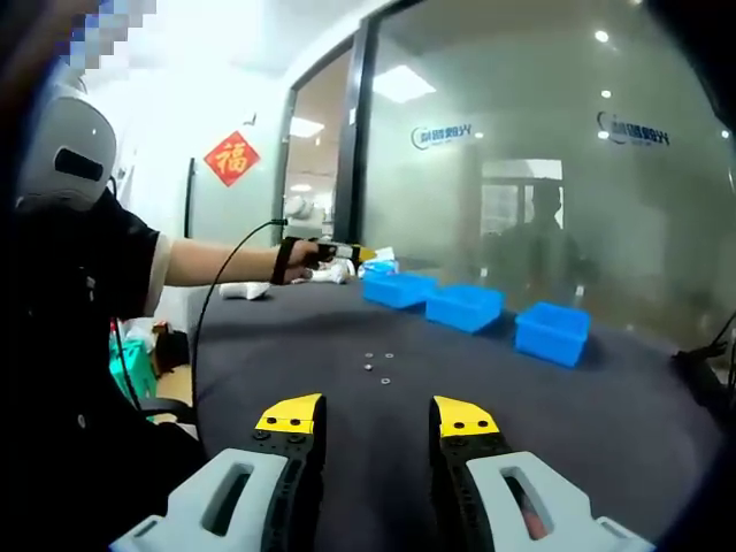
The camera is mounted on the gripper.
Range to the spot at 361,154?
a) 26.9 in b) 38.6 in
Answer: b) 38.6 in
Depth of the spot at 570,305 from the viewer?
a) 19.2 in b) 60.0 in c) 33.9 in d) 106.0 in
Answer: a) 19.2 in
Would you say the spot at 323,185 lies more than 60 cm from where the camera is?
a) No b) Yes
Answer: b) Yes
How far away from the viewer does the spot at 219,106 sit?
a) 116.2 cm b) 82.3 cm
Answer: a) 116.2 cm
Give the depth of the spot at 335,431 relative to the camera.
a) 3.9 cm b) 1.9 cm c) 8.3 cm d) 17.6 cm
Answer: d) 17.6 cm
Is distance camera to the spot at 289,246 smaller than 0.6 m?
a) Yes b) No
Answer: a) Yes
